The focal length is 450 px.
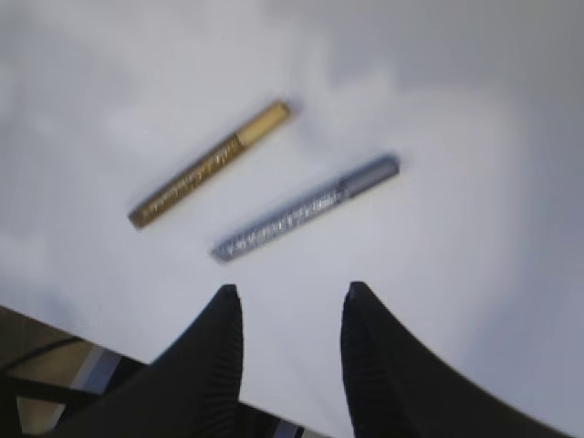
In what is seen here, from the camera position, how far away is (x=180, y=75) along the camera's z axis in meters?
0.262

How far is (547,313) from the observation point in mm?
255

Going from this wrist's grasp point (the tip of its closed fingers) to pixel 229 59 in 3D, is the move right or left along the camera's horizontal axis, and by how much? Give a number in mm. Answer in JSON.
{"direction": "left", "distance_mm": 35}

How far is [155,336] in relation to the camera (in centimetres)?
32.6

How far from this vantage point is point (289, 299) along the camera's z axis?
0.291m

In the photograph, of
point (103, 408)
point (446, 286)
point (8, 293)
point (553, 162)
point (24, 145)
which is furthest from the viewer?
point (8, 293)

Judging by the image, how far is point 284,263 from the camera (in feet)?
0.930

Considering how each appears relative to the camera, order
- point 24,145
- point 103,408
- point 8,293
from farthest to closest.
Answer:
point 8,293 → point 24,145 → point 103,408

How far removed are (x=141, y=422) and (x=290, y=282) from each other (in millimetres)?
226

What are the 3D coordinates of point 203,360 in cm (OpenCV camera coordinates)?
(-1.6, 2.9, 8.1)

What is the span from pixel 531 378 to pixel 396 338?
0.765 feet

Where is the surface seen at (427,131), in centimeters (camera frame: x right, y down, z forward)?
(7.2, -3.8, 24.1)

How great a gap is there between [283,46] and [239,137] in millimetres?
56

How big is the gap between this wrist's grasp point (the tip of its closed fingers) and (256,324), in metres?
0.192

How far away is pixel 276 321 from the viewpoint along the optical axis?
0.298m

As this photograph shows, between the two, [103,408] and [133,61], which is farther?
[133,61]

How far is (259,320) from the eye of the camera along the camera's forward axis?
0.987 feet

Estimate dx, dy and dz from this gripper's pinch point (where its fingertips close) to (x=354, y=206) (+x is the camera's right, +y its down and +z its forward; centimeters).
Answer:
(3.7, -2.3, 14.1)

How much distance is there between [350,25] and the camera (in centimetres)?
23.5

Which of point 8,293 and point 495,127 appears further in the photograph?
point 8,293

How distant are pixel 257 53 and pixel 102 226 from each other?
0.521 feet

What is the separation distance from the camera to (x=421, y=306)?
27.2 centimetres

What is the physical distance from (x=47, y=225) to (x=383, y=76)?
24.8cm

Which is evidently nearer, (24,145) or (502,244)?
(502,244)

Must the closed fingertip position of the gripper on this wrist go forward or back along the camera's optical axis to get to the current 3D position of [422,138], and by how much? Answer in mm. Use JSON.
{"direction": "forward", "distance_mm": 121}

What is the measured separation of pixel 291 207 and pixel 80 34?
0.163 metres

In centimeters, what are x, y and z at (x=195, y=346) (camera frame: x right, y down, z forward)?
(-1.9, 2.7, 8.5)
